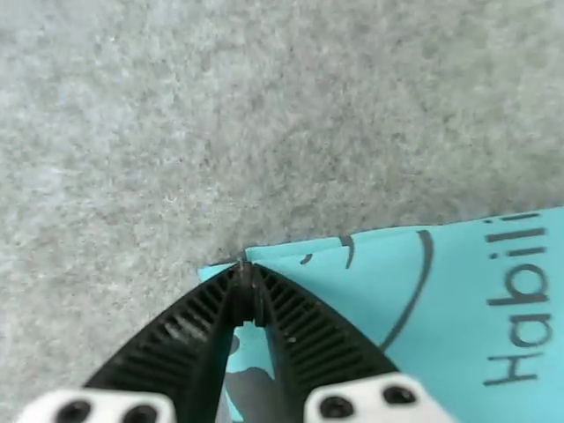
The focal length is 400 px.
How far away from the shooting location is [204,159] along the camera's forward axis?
0.446 ft

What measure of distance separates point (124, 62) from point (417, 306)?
0.400 feet

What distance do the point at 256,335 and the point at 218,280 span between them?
1.01 inches

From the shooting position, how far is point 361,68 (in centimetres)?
13.6

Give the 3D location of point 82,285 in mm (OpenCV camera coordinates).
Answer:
(-65, 27, 138)

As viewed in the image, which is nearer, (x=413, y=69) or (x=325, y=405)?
(x=325, y=405)

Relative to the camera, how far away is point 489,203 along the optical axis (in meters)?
0.15

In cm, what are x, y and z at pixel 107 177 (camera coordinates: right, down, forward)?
(-5.5, -1.0, 13.5)

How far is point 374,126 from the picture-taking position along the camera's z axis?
139 millimetres

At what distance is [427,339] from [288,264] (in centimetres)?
5.0

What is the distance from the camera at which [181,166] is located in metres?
0.14

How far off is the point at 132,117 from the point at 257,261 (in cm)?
6.3

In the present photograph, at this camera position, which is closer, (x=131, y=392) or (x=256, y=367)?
(x=131, y=392)

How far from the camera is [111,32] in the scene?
0.423 feet

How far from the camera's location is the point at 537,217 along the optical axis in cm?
12.7

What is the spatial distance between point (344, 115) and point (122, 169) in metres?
0.08

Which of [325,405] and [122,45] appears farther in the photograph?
[122,45]

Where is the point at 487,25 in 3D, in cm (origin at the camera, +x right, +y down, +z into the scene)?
(7.3, -6.2, 13.7)

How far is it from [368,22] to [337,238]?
7.3 centimetres

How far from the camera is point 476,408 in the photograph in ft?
0.43

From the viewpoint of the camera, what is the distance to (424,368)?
0.423 feet
